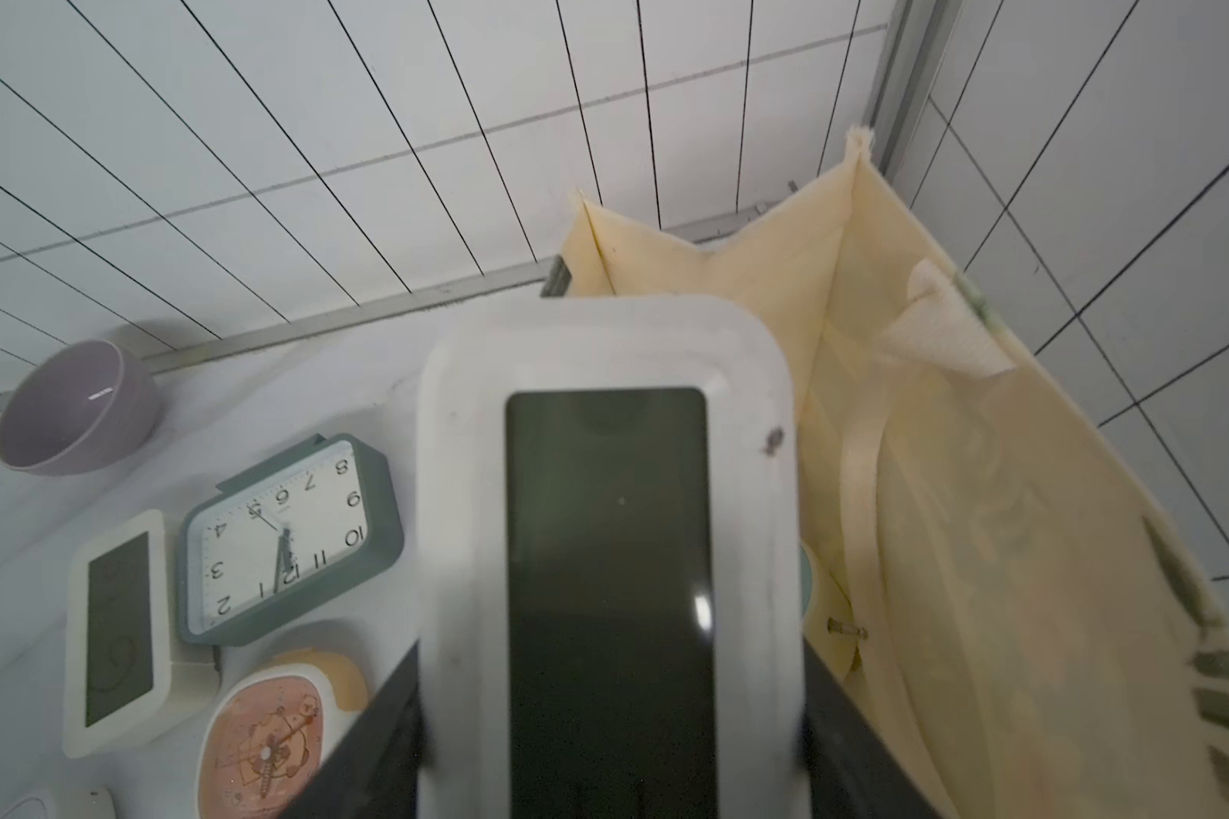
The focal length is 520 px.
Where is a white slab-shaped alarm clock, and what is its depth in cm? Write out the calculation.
Pixel: (137, 678)
Edge pixels: (99, 535), (148, 740)
Size in pixels = √((148 − 99)² + (740 − 535)²) = 211 px
True size ≈ 14.8 cm
Depth = focal length × true size ÷ size in pixels = 520 × 14.8 ÷ 211 = 36.5 cm
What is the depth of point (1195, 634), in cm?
10.3
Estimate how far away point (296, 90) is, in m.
0.355
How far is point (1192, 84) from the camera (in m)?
0.219
